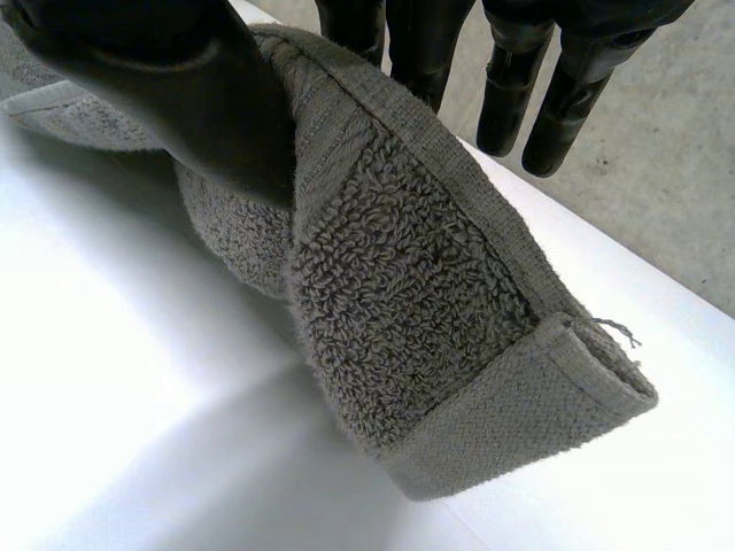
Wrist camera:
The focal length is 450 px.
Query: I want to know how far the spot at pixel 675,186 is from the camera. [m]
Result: 0.563
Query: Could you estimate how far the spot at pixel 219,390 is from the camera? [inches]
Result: 9.2
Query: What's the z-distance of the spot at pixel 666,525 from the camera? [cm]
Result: 27.4
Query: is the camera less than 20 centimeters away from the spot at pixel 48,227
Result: No.
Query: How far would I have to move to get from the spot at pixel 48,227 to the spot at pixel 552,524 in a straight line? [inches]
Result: 13.4
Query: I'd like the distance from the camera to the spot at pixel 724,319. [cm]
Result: 54.7
